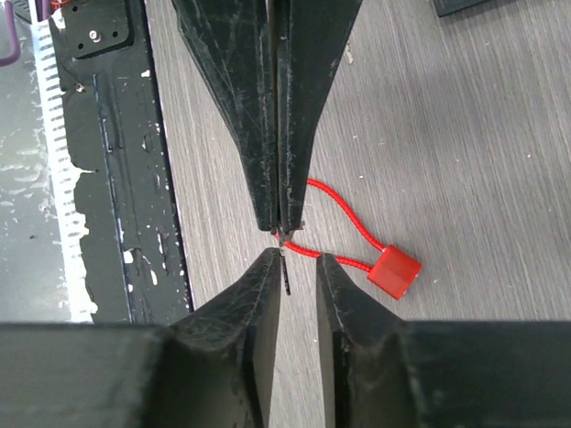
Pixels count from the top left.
[request] Give the 3D distance separating the point at x=272, y=51 and the point at x=536, y=272. Round it.
[reply] I'd say 29 centimetres.
[request] Give the 3D distance separating the point at x=417, y=245 and the point at x=179, y=214. Round it.
[reply] I'd say 22 centimetres.
[request] Give the 3D distance separating the point at x=365, y=60 and the point at x=47, y=118. Round it.
[reply] I'd say 32 centimetres.
[request] How much larger is the depth of the point at x=565, y=214 than that of the point at x=272, y=51? Round it.
[reply] Close to 20 centimetres.
[request] If I'm looking through this camera, how far away is the point at x=417, y=245? Round it.
[reply] Maybe 32 centimetres.
[request] Of the point at x=536, y=272 and the point at x=179, y=214, which is a longer way from the camera?
[reply] The point at x=179, y=214, I'd say.
[request] What depth does the camera see the point at x=47, y=118 at? Round it.
[reply] 42 centimetres from the camera.
[request] How much distance separates the camera from the point at x=365, y=60? Round it.
[reply] The point at x=365, y=60 sits about 34 centimetres away.
